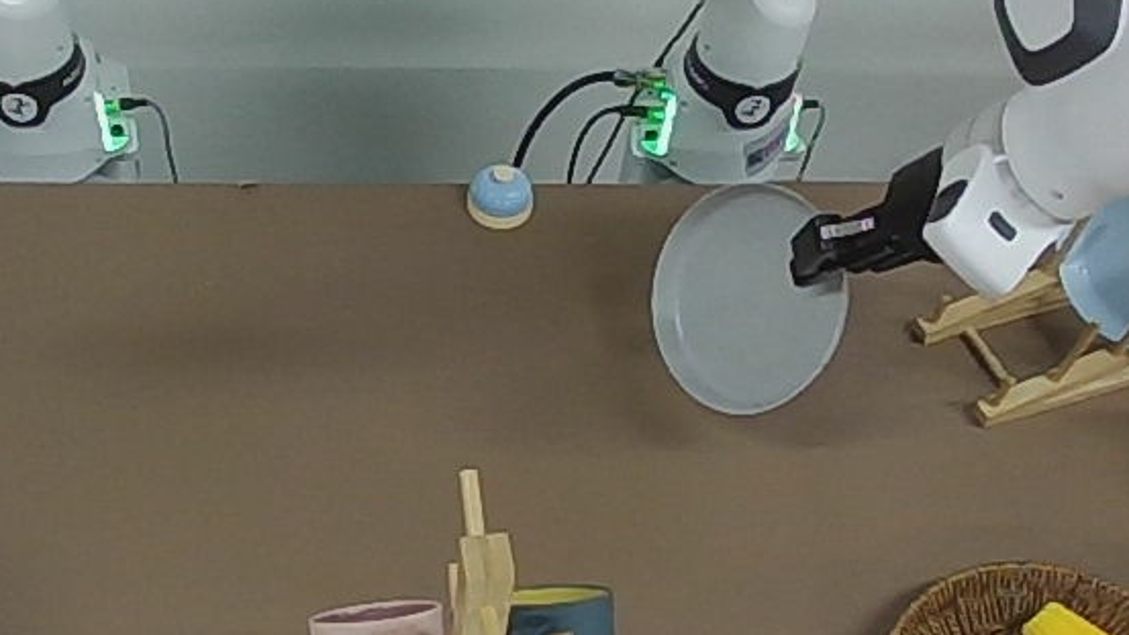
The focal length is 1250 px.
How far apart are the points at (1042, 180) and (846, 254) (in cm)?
17.7
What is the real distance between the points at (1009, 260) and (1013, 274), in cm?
1.0
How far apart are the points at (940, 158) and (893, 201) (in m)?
0.04
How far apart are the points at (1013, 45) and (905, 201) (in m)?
0.12
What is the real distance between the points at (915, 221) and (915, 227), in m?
0.005
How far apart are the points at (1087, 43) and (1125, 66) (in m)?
0.03
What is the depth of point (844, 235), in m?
0.88
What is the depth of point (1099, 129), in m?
0.72
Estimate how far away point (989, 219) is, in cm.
77.5
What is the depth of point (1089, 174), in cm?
73.6
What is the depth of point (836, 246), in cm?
89.2
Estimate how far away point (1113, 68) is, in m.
0.71
